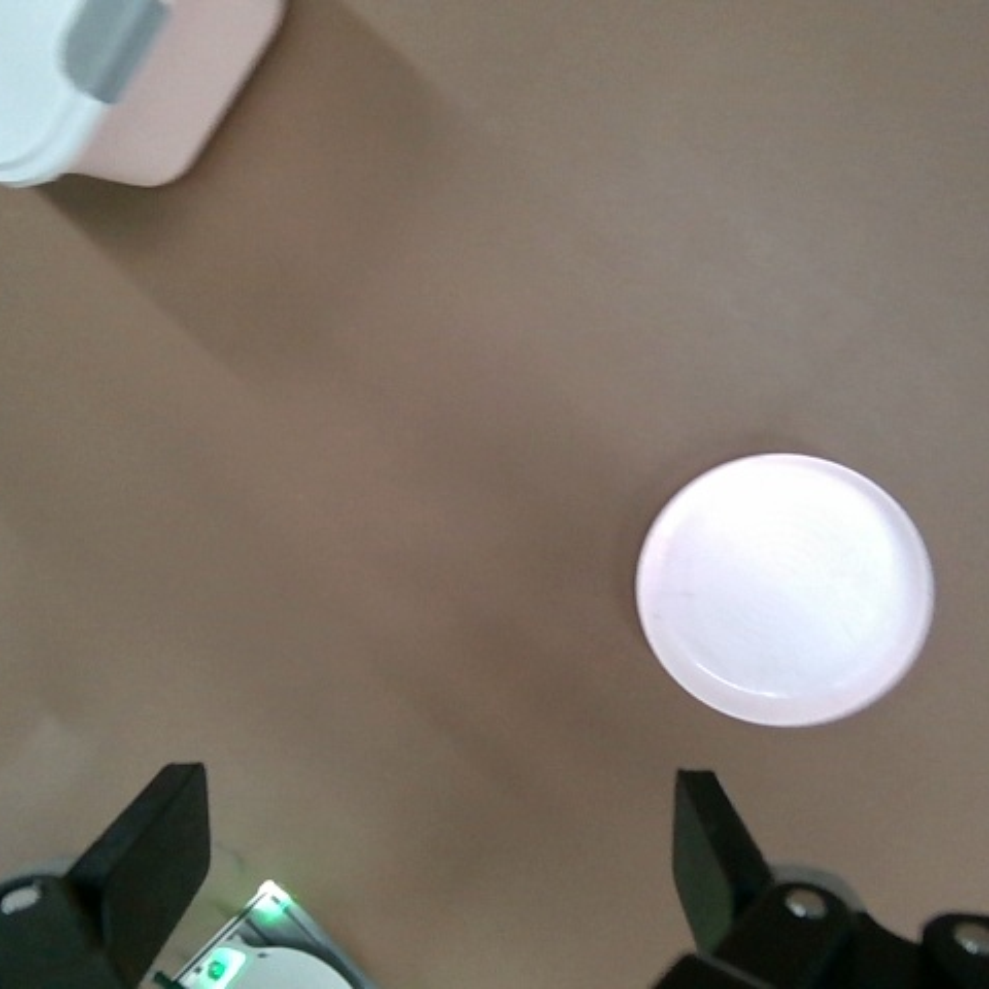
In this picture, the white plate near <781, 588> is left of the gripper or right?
right

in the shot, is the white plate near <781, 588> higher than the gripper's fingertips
yes

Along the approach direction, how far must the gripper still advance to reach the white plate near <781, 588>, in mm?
373

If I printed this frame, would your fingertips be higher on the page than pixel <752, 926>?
yes

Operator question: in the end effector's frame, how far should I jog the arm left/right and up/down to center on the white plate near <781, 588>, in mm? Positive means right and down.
205, 45

